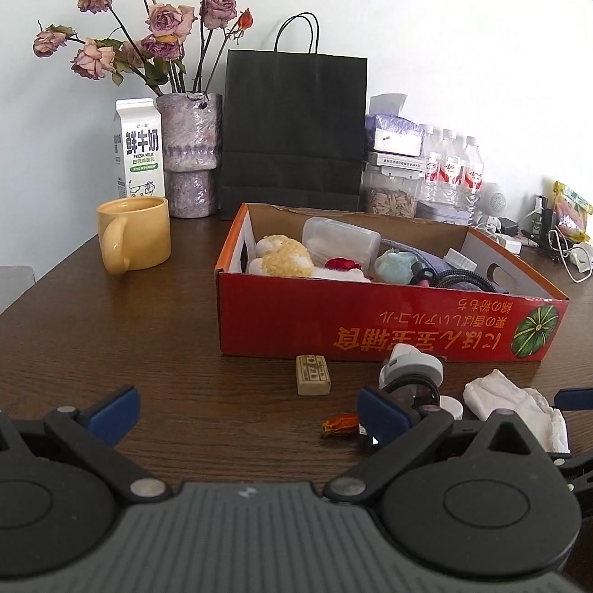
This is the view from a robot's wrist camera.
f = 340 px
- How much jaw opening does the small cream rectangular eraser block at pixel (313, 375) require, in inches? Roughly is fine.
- approximately 1 inch
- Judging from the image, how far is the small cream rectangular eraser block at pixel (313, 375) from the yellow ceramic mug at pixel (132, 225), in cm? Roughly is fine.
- approximately 27 centimetres
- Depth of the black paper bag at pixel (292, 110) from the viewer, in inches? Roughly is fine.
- approximately 21 inches
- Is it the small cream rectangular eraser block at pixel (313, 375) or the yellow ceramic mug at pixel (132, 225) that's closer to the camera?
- the small cream rectangular eraser block
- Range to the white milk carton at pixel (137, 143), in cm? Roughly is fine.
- approximately 51 centimetres
